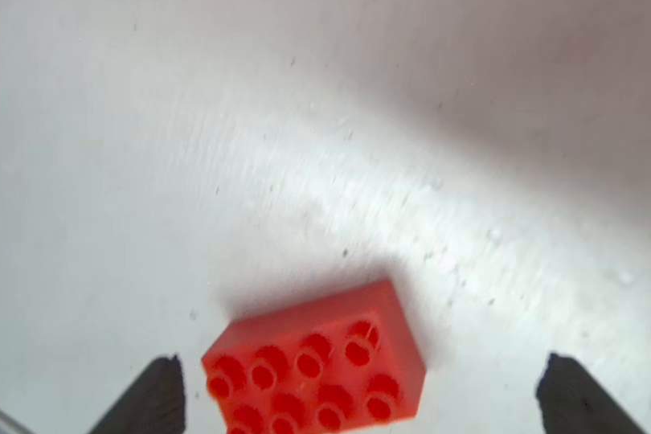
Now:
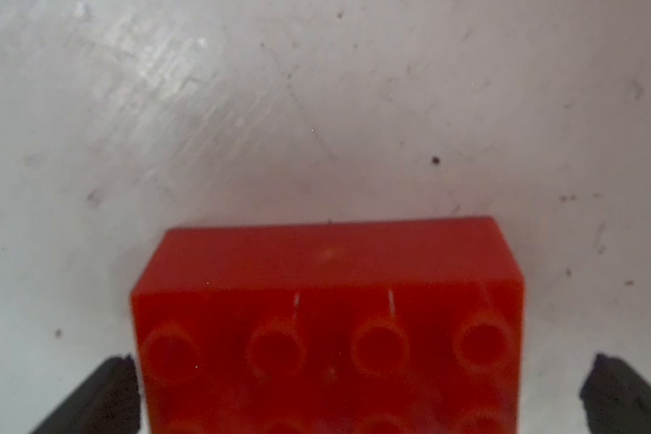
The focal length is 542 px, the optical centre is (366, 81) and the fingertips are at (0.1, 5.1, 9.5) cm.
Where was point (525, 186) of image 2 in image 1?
[400, 254]
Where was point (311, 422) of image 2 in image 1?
[292, 414]
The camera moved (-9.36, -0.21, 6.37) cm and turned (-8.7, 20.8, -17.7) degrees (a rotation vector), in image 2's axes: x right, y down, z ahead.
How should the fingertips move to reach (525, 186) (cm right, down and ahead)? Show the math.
Same point in image 1: (400, 254)
Lens distortion: small
With the camera's turn undone = (400, 254) rotated by (8.7, -20.8, 17.7) degrees = (159, 146)
Shift in x = 159 − 525 = -366 px
Pixels from centre = 159 − 366 = -207 px
Depth = (focal length × move right − pixels from centre × move ahead) / shift = (542 × (-9.36) − (-207) × 6.37) / (-366) = (-5073.12 − (-1318.59)) / (-366) = -3754.53 / (-366) = 10.3 cm
Right of the camera ≈ 3.0 cm
Down from the camera ≈ 1.8 cm
Offset = (right, down, depth) − fingertips = (3.0, 1.8, 10.3) − (0.1, 5.1, 9.5) = (2.9, -3.3, 0.8) cm
If I closed now, would that point be between the fingertips? no
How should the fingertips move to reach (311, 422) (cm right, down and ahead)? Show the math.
Same point in image 1: (292, 414)
Lens distortion: small
With the camera's turn undone = (292, 414) rotated by (8.7, -20.8, 17.7) degrees = (-10, 280)
Shift in x = -10 − 311 = -321 px
Pixels from centre = -10 − 366 = -376 px
Depth = (focal length × move right − pixels from centre × move ahead) / shift = (542 × (-9.36) − (-376) × 6.37) / (-321) = (-5073.12 − (-2395.12)) / (-321) = -2678 / (-321) = 8.3 cm
Right of the camera ≈ -0.8 cm
Down from the camera ≈ 4.9 cm
Offset = (right, down, depth) − fingertips = (-0.8, 4.9, 8.3) − (0.1, 5.1, 9.5) = (-0.9, -0.2, -1.2) cm
If I closed now, would that point be between the fingertips? yes
